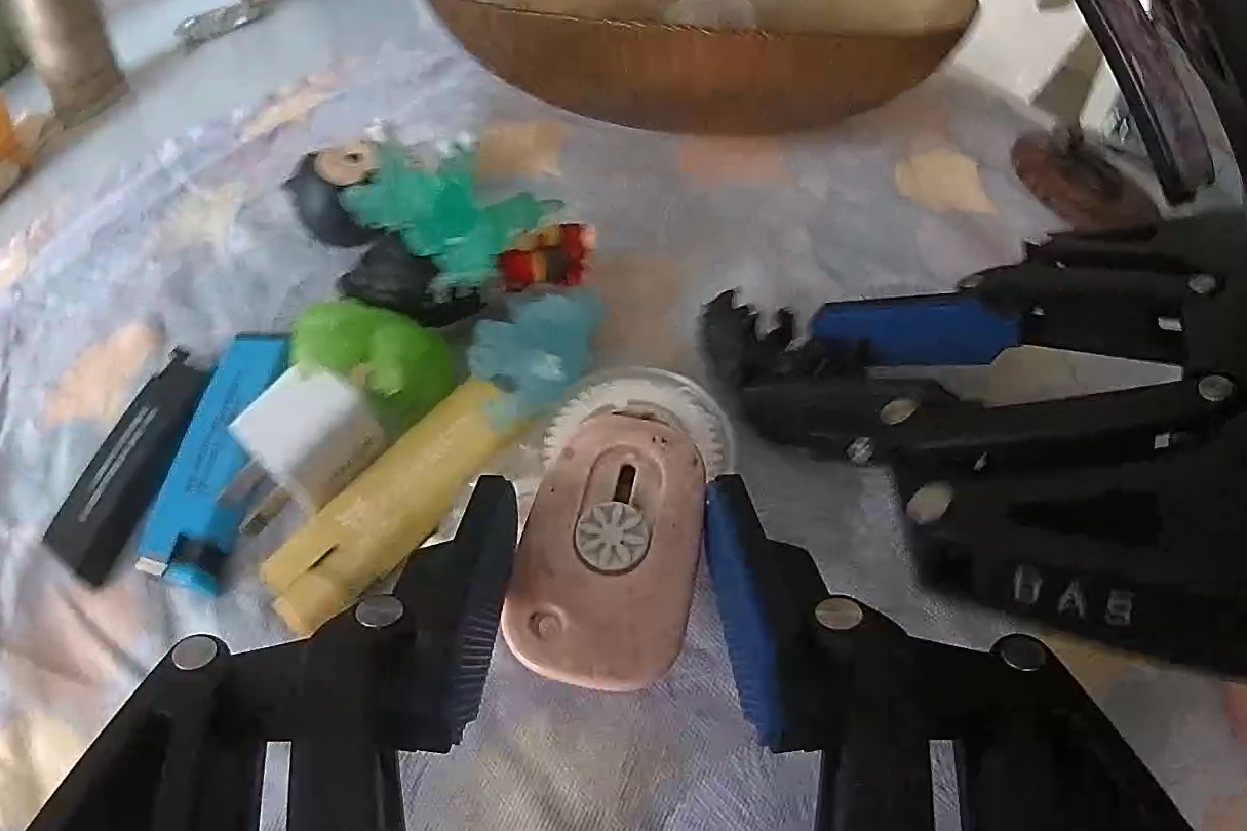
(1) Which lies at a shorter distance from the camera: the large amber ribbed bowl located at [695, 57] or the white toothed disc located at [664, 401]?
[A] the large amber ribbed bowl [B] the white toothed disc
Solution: [B]
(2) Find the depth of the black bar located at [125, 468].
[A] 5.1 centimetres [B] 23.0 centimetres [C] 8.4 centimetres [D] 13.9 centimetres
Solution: [D]
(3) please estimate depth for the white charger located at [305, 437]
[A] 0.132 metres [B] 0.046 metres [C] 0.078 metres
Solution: [A]
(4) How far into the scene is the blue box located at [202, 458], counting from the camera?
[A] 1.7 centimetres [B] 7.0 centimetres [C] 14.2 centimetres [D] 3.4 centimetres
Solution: [C]
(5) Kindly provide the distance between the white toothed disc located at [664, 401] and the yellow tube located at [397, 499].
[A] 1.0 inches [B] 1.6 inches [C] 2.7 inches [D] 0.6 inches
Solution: [C]
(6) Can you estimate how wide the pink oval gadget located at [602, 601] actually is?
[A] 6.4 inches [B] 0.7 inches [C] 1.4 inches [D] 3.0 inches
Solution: [C]
